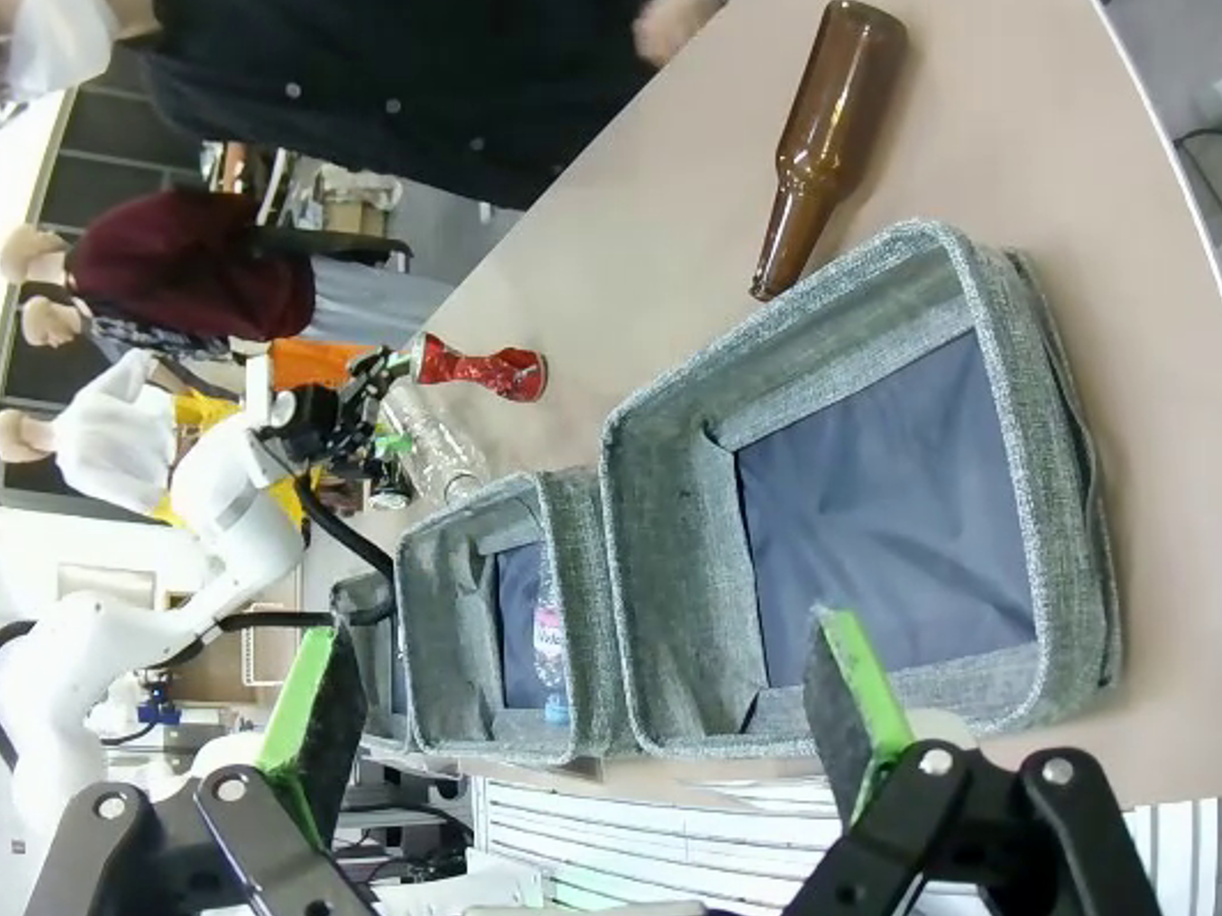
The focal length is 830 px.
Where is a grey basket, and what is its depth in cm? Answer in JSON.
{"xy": [449, 611], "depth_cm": 84.6}
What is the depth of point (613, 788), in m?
0.645
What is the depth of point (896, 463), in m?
0.436
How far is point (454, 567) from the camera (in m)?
0.843
